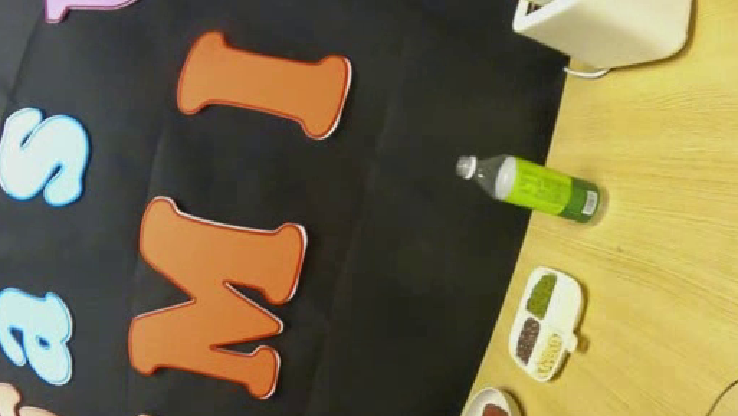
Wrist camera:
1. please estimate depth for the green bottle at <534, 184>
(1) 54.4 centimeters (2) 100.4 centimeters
(1)
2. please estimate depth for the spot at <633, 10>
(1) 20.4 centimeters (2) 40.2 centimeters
(2)
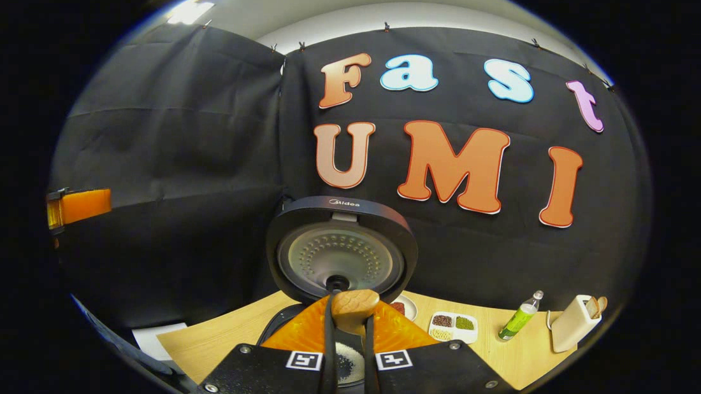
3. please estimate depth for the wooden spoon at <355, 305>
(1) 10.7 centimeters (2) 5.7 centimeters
(1)
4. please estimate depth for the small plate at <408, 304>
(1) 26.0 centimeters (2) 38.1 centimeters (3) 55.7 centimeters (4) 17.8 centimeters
(3)
